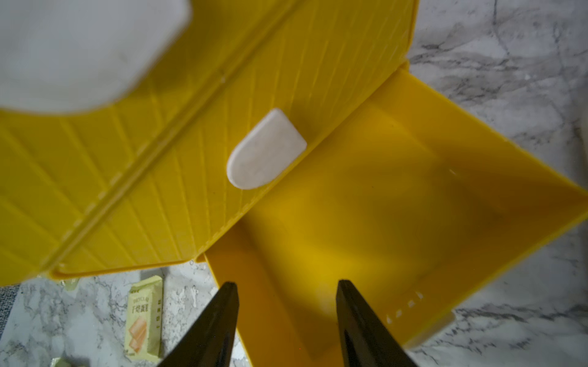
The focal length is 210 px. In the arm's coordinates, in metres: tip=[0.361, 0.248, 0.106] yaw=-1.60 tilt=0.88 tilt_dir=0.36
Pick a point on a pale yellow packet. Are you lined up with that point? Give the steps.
Pale yellow packet: pixel (145, 294)
Where the gripper would land if lowered vertically: (331, 276)
Error right in the picture ≈ -0.225 m
Error up in the picture ≈ -0.029 m
Picture right, in the arm's axes = (cos(yaw), sin(yaw)) = (cos(-1.60), sin(-1.60)) = (-0.029, -1.000)
Picture up, in the arm's axes = (-sin(yaw), cos(yaw)) = (1.000, -0.029)
Move = error right * picture right + error up * picture up = -0.225 * (-0.029, -1.000) + (-0.029) * (1.000, -0.029) = (-0.022, 0.226) m
Goal = tip + move = (0.361, 0.248) + (-0.022, 0.226) = (0.339, 0.474) m
Distance to move = sqrt((-0.022)^2 + 0.226^2) = 0.227 m
Lined up (within 0.02 m)? 0.227 >= 0.02, so no
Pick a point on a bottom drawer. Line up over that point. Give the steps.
Bottom drawer: pixel (417, 203)
Where the gripper would land if lowered vertically: (331, 276)
Error right in the picture ≈ 0.072 m
Error up in the picture ≈ 0.052 m
Picture right, in the arm's axes = (cos(yaw), sin(yaw)) = (cos(-1.60), sin(-1.60)) = (-0.029, -1.000)
Picture up, in the arm's axes = (-sin(yaw), cos(yaw)) = (1.000, -0.029)
Move = error right * picture right + error up * picture up = 0.072 * (-0.029, -1.000) + 0.052 * (1.000, -0.029) = (0.050, -0.074) m
Goal = tip + move = (0.361, 0.248) + (0.050, -0.074) = (0.411, 0.174) m
Distance to move = sqrt(0.050^2 + (-0.074)^2) = 0.089 m
Lined up already (within 0.02 m)? 0.089 >= 0.02, so no
